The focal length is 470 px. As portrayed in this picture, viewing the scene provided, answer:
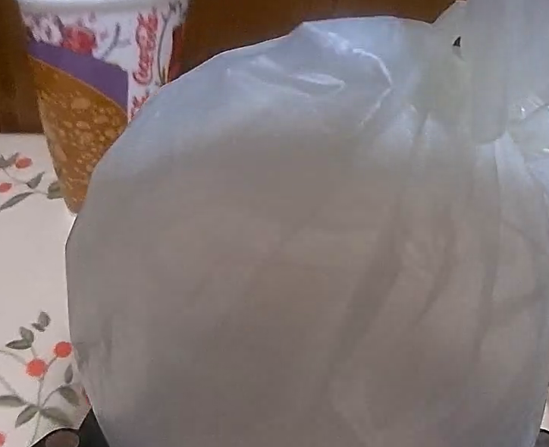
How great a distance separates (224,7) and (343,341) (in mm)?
259

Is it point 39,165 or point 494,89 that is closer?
point 494,89

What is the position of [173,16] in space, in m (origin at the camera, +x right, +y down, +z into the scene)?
(-0.043, -0.088, 0.182)

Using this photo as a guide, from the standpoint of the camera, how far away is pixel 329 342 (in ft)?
0.200

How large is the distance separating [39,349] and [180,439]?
0.141 metres

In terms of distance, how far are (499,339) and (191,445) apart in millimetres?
49

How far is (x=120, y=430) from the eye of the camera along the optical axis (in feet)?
0.235

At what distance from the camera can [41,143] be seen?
29.4 centimetres

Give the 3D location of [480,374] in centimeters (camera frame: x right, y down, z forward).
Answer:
(2.9, 2.1, 5.9)

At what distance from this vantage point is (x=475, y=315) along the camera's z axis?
0.059 meters

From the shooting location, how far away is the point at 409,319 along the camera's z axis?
0.060 m

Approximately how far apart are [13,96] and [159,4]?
0.182 meters

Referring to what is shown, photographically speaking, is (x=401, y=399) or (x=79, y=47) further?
(x=79, y=47)

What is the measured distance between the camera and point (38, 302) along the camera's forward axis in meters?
0.197

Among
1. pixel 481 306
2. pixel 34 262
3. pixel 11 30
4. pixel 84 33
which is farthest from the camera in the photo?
pixel 11 30

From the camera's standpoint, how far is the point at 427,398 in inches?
2.36

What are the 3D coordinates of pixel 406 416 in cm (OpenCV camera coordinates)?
(1.9, 2.7, 6.1)

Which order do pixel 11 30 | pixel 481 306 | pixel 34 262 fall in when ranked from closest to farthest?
pixel 481 306 < pixel 34 262 < pixel 11 30

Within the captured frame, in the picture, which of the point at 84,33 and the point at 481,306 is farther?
the point at 84,33

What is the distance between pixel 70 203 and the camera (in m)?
0.237

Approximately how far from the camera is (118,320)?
0.227 ft

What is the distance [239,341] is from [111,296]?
0.023m
